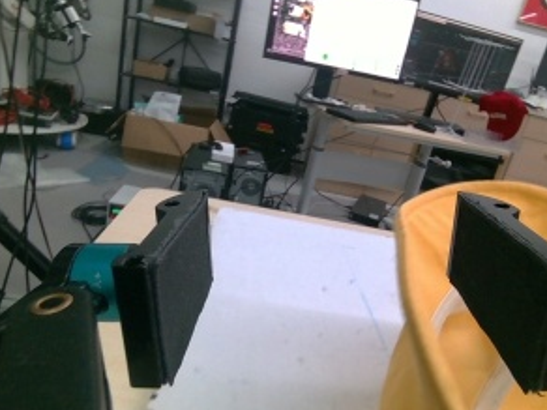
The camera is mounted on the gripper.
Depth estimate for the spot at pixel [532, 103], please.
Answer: about 2671 mm
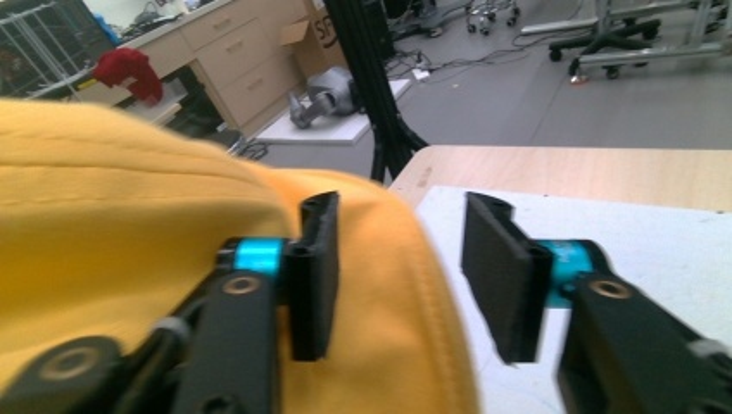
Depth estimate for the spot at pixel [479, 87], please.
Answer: about 2106 mm
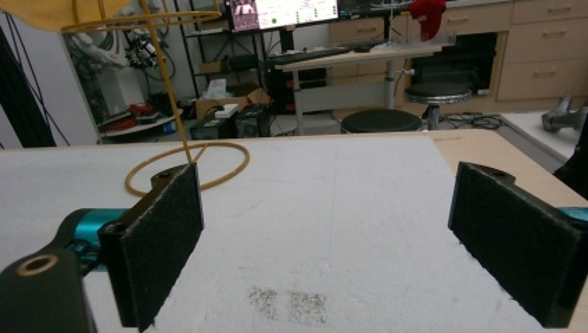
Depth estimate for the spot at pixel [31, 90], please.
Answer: about 1221 mm
